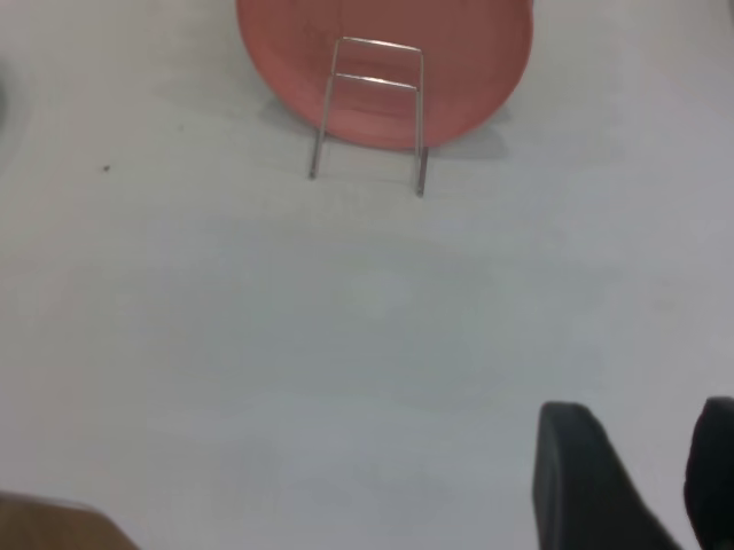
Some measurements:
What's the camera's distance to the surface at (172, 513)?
~40.5 cm.
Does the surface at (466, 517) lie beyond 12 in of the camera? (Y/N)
Y.
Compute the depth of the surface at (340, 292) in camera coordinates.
~48.6 cm.
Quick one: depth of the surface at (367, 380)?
~45.3 cm.
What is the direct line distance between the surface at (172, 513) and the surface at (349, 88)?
~32.9 cm.
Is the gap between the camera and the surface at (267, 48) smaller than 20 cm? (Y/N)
N.
